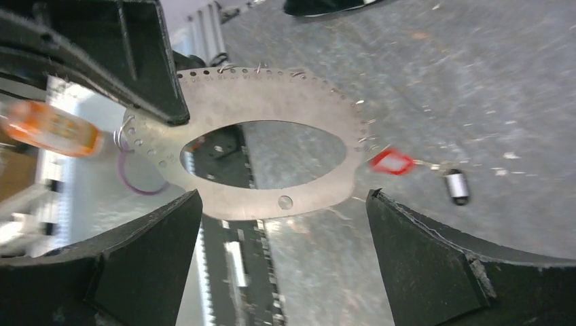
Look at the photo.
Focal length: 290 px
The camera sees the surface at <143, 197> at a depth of 58.6 centimetres.
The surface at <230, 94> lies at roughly 20.7 centimetres from the camera.
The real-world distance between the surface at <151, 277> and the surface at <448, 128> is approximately 42.0 centimetres.
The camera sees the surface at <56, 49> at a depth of 16.5 centimetres.
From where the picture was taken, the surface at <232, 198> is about 18.5 centimetres away.
